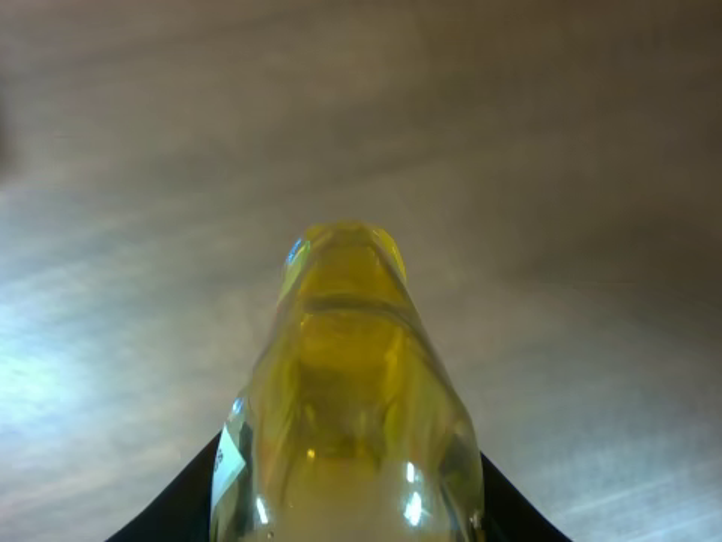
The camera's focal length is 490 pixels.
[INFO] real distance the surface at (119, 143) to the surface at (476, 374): 0.289 m
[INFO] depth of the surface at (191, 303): 0.325 m
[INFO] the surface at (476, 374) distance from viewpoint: 0.333 m
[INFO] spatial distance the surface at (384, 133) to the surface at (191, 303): 0.174 m
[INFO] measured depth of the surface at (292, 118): 0.332 m
